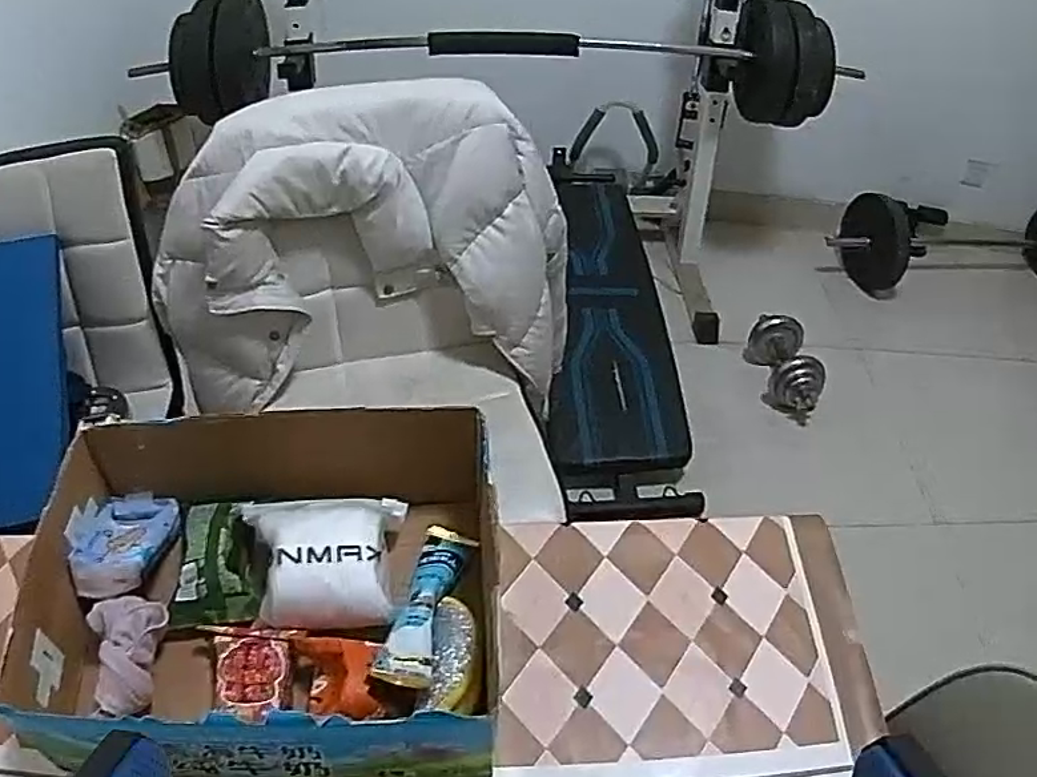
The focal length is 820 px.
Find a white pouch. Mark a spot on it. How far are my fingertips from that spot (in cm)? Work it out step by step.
Where the fingertips would meet: pixel (512, 731), depth: about 12.9 cm
White pouch: pixel (322, 579), depth: about 57.5 cm
Ahead = object depth - fingertip depth = 57.5 - 12.9 = 44.6 cm
Right of the fingertips: about -13.2 cm
Down from the fingertips: about 1.6 cm
Straight-line distance = sqrt(ahead^2 + right^2 + down^2) = sqrt(44.6^2 + (-13.2)^2 + 1.6^2) = 46.5 cm
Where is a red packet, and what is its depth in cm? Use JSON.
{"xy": [250, 672], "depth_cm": 55.0}
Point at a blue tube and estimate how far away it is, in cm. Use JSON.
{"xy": [423, 604], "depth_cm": 57.5}
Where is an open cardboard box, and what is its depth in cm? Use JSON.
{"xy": [41, 579], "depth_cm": 53.2}
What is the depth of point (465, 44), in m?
1.601
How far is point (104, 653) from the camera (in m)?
0.537
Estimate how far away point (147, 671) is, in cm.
55.3
